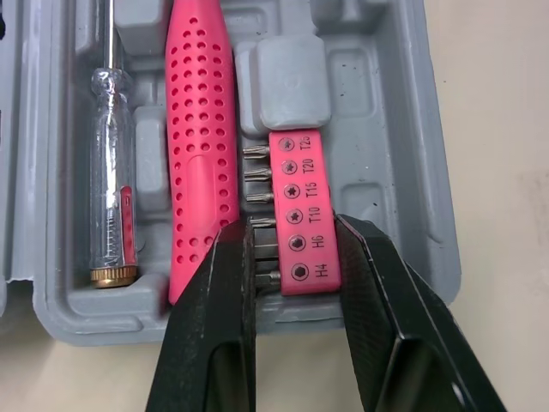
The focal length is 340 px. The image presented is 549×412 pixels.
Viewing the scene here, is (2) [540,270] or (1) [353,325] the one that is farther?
(2) [540,270]

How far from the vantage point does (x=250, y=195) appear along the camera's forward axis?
0.102 m

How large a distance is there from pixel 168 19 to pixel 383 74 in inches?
2.85

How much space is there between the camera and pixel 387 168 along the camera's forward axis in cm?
10.7

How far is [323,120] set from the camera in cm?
9.9

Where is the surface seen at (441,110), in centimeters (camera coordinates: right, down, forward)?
(5.5, -3.1, 11.0)

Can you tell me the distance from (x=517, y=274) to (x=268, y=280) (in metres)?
0.080

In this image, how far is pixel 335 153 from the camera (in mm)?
108

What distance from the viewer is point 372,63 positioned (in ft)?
0.365

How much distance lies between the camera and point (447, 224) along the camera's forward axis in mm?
93

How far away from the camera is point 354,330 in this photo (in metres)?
0.081

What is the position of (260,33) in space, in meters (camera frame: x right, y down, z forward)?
(-0.005, -0.058, 0.113)

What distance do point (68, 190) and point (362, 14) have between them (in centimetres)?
10.7

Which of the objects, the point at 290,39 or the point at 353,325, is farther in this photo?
the point at 290,39

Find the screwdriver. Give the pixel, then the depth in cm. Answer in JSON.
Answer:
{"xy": [112, 172], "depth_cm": 10.5}

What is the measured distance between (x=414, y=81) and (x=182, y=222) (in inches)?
3.21

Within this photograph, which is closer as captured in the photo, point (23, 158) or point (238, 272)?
point (238, 272)

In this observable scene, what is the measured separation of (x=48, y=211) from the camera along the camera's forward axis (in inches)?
3.84
